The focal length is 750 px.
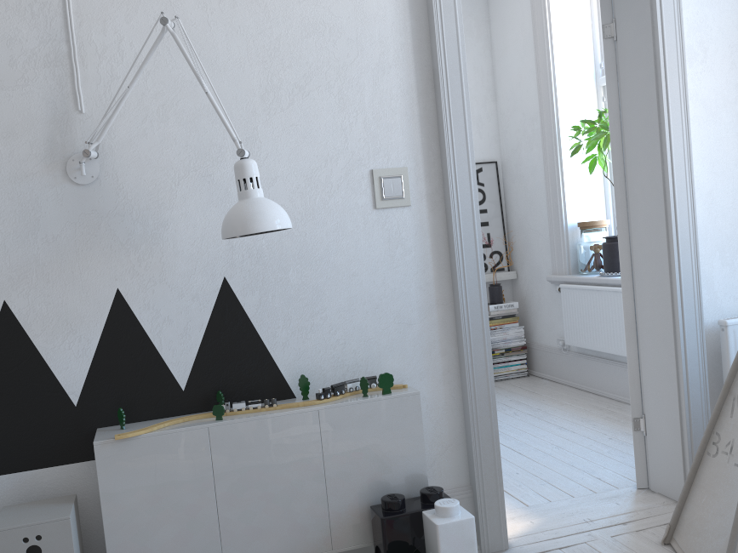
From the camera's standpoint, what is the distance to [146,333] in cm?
228

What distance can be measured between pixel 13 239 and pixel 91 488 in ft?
2.54

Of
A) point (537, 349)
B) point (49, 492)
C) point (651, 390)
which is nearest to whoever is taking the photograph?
point (49, 492)

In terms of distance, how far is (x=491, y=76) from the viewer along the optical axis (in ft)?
18.6

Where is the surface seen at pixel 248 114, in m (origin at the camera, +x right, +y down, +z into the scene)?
(-0.38, -0.51, 2.35)

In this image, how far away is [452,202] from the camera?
2.50 m

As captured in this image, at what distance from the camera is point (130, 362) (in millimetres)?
2267

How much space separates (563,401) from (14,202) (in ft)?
11.4

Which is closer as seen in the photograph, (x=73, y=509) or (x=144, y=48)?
(x=73, y=509)

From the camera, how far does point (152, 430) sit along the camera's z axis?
2.14 meters

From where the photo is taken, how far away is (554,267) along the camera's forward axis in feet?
16.7

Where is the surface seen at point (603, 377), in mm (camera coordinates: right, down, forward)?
(1444, 623, 4681)

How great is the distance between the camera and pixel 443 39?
2.48 m

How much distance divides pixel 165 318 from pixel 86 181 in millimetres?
467

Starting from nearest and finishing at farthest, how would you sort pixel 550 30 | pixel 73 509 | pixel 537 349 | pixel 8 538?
1. pixel 8 538
2. pixel 73 509
3. pixel 550 30
4. pixel 537 349

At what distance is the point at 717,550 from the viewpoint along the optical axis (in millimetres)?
2264

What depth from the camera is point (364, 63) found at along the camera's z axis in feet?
8.06

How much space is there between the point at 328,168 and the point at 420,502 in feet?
3.55

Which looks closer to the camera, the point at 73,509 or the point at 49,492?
the point at 73,509

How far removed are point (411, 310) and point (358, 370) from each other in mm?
268

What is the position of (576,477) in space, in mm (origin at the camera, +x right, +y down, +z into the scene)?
(893, 866, 3254)

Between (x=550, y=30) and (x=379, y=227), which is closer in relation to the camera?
(x=379, y=227)

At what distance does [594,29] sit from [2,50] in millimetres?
3875
